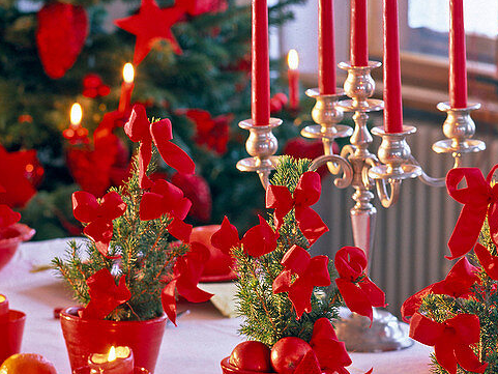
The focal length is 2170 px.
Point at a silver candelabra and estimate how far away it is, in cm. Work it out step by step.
Pixel: (363, 176)
Opposite edges: (352, 64), (379, 351)
Apparent span = sqrt((379 - 352)**2 + (351 - 64)**2) = 288 px
True span ~ 30.0 cm
Distance from the camera = focal length * true span / apparent span = 2170 * 30.0 / 288 = 226.0 cm
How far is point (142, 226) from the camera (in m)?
2.154
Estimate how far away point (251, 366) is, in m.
2.016
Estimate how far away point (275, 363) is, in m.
2.011
